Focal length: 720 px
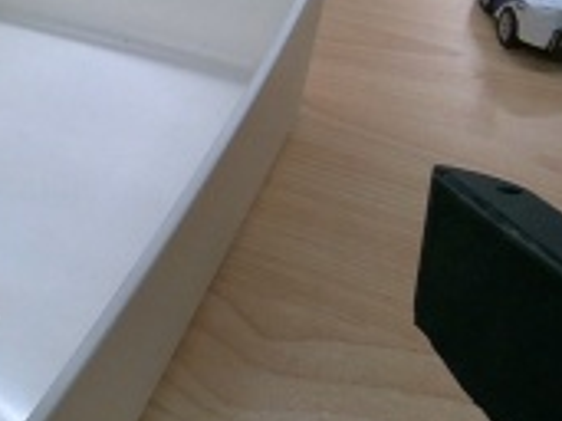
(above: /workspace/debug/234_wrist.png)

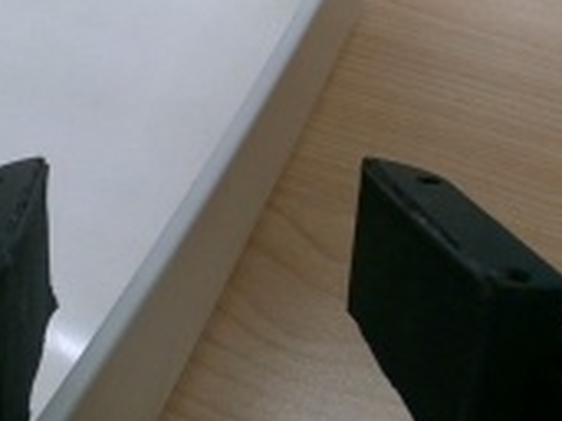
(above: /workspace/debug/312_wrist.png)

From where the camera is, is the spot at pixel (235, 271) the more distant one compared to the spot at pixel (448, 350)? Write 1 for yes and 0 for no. 1
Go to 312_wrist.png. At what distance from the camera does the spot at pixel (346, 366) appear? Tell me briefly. The depth is 18.1 cm.
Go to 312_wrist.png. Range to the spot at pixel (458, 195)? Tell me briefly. The depth is 9.7 cm.
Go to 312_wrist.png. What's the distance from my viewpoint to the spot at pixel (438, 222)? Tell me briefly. I'd say 9.0 cm.
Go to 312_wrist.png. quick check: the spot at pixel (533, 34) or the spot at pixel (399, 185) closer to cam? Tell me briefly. Going with the spot at pixel (399, 185).
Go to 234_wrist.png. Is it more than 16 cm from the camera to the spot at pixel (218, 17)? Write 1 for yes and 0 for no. 1
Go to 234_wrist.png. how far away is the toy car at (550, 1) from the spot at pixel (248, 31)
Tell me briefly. ~11.9 cm
